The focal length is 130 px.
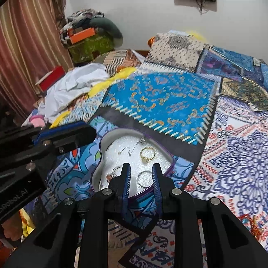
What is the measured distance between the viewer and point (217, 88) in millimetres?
277

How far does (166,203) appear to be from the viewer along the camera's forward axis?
0.225 feet

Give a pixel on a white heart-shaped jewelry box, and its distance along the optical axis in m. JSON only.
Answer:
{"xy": [101, 152], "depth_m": 0.162}

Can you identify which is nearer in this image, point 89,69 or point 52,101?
point 52,101

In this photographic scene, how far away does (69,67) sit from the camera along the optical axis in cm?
139.5

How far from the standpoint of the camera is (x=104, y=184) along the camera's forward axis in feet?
0.46

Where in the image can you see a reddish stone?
(109, 177)

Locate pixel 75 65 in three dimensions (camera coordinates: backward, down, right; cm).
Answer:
(-143.2, -93.6, -81.4)

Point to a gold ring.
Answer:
(147, 155)

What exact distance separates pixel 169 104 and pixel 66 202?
0.22 meters

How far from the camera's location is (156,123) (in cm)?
21.5

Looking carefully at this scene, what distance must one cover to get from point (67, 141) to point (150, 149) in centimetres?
10.5

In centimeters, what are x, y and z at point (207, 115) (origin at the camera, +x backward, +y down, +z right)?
(-19.7, -3.4, 12.8)

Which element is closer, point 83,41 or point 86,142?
point 86,142

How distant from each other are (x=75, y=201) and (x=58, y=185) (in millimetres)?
134

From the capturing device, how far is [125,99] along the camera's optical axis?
239 mm

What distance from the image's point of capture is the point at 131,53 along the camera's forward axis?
2.666 feet

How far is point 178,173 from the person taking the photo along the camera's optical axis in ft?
0.52

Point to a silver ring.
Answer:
(143,178)

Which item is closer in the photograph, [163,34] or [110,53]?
[163,34]

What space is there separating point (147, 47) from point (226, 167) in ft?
5.22
